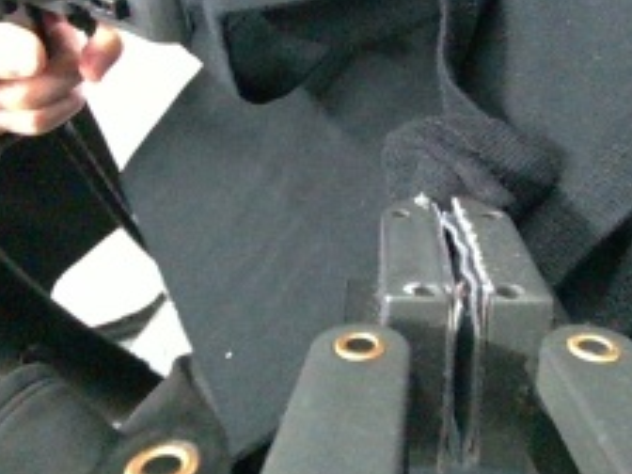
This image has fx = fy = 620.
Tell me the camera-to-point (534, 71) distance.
17.0 cm

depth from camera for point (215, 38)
20.3 cm

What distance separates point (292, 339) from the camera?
21.2 cm

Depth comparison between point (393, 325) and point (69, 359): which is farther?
point (69, 359)

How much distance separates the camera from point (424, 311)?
7.8 cm

